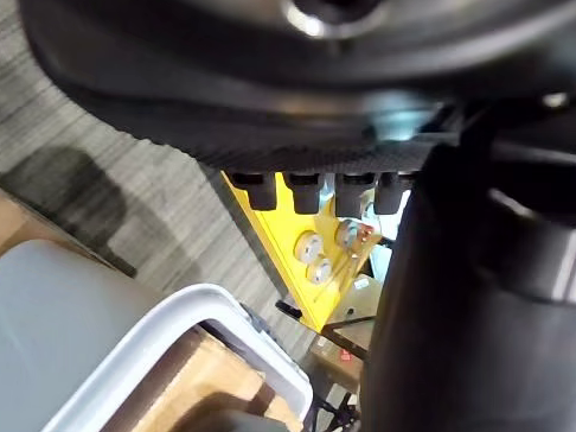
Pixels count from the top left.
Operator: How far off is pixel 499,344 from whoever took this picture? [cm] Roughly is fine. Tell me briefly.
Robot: Seen from the camera, pixel 499,344 lies at a depth of 5 cm.
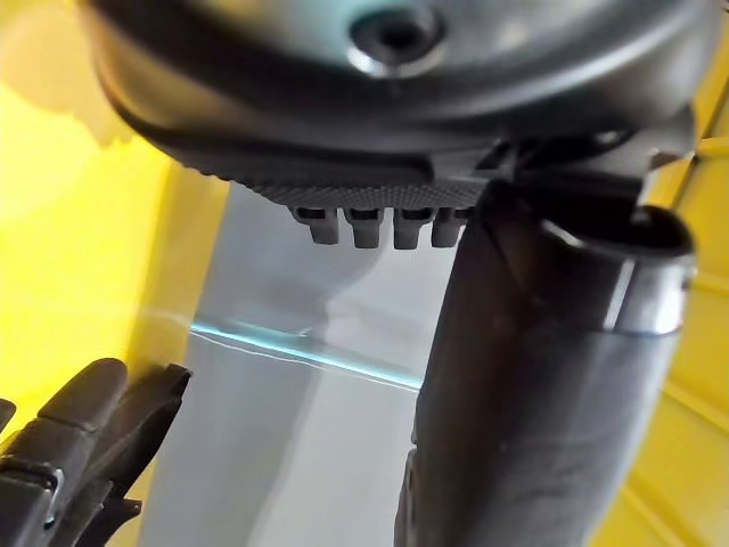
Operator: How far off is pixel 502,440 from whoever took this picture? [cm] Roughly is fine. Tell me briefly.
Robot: Seen from the camera, pixel 502,440 lies at a depth of 6 cm.
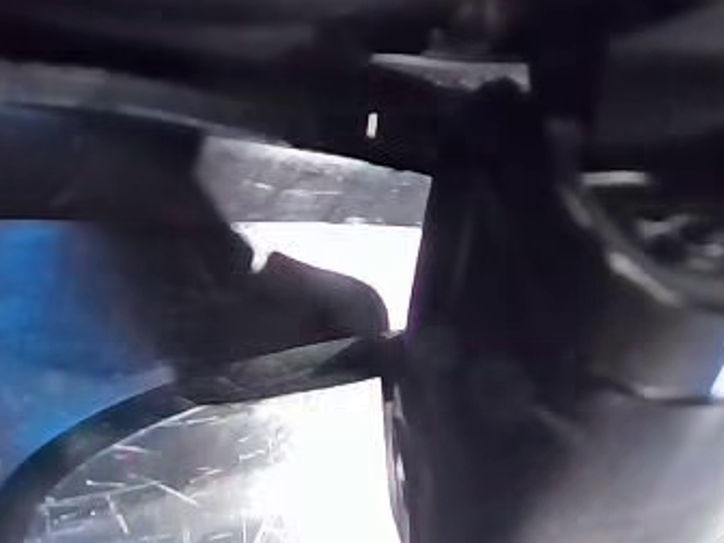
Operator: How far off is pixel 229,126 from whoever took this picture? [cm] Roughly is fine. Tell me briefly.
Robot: Seen from the camera, pixel 229,126 lies at a depth of 7 cm.
